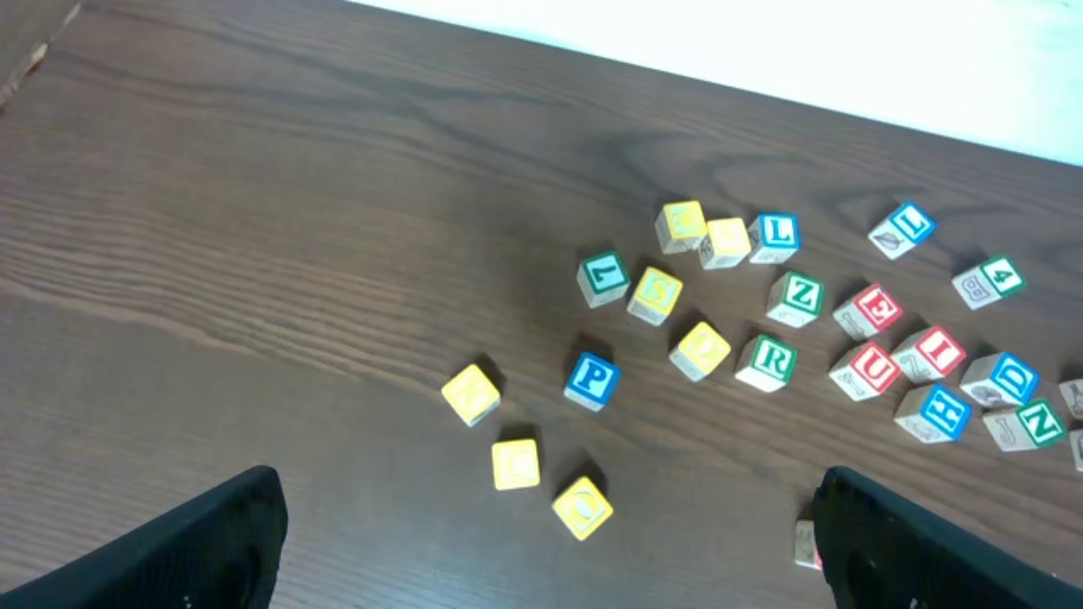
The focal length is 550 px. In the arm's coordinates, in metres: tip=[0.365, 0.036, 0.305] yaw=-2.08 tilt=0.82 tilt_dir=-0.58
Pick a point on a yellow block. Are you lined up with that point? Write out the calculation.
Yellow block: at (516, 474)
Spot straight below the gripper: (509, 510)
Error right in the picture ≈ 0.003 m
Error up in the picture ≈ 0.023 m
Picture right, in the arm's axes = (cos(yaw), sin(yaw)) = (cos(-2.08), sin(-2.08)) = (-0.487, -0.873)
Picture up, in the arm's axes = (-sin(yaw), cos(yaw)) = (0.873, -0.487)
Move = error right * picture right + error up * picture up = 0.003 * (-0.487, -0.873) + 0.023 * (0.873, -0.487) = (0.019, -0.014) m
Target = tip + move = (0.365, 0.036) + (0.019, -0.014) = (0.384, 0.022) m
Length of the move = sqrt(0.019^2 + (-0.014)^2) = 0.024 m
Lined up (within 0.02 m)? 0.024 >= 0.02, so no
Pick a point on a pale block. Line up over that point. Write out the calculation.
Pale block: at (679, 225)
Spot straight below the gripper: (509, 510)
Error right in the picture ≈ 0.127 m
Error up in the picture ≈ 0.213 m
Picture right, in the arm's axes = (cos(yaw), sin(yaw)) = (cos(-2.08), sin(-2.08)) = (-0.487, -0.873)
Picture up, in the arm's axes = (-sin(yaw), cos(yaw)) = (0.873, -0.487)
Move = error right * picture right + error up * picture up = 0.127 * (-0.487, -0.873) + 0.213 * (0.873, -0.487) = (0.124, -0.215) m
Target = tip + move = (0.365, 0.036) + (0.124, -0.215) = (0.489, -0.179) m
Length of the move = sqrt(0.124^2 + (-0.215)^2) = 0.248 m
Lined up before moving (within 0.02 m)? 0.248 >= 0.02, so no
